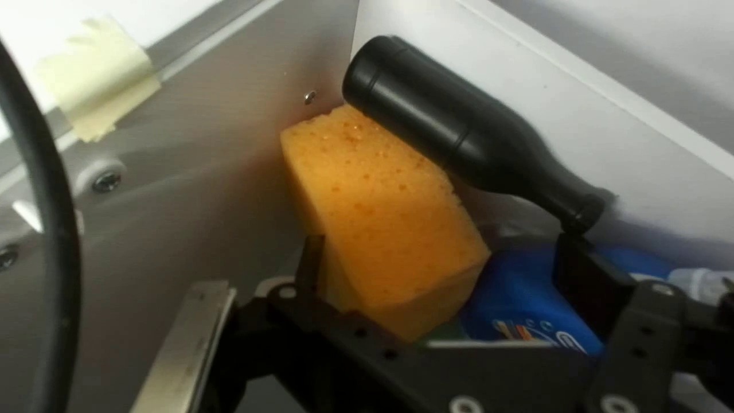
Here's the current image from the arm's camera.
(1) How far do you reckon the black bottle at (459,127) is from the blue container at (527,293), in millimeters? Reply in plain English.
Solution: It's about 70 mm.
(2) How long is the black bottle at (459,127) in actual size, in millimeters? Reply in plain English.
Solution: That's around 113 mm.
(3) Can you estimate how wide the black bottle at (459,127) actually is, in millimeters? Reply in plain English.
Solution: The black bottle at (459,127): about 33 mm.
